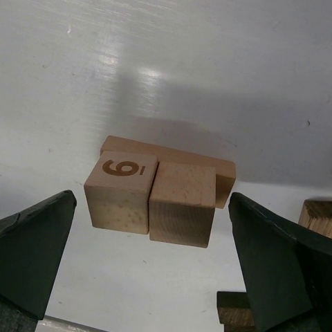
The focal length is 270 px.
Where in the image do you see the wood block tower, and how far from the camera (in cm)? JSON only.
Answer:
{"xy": [151, 197], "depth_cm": 12.2}

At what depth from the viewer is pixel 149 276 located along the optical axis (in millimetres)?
240

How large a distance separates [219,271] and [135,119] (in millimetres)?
146

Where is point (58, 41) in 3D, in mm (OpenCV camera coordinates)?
(-52, -60, 128)

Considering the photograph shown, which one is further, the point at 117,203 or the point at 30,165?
the point at 30,165

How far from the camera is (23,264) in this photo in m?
0.10

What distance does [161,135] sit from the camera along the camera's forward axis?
0.497 feet

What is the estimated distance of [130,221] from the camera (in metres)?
0.13

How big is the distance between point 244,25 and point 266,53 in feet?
0.05

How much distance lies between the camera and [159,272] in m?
0.23

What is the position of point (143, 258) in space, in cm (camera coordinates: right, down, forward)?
(-1.9, 7.7, 22.6)

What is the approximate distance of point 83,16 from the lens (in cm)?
12.0

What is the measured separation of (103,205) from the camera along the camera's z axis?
0.13 metres

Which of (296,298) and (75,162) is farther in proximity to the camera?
(75,162)

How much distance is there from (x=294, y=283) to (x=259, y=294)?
3.1 centimetres

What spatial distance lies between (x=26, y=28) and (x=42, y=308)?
0.13m

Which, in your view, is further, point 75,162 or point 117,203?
point 75,162

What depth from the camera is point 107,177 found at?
126 mm
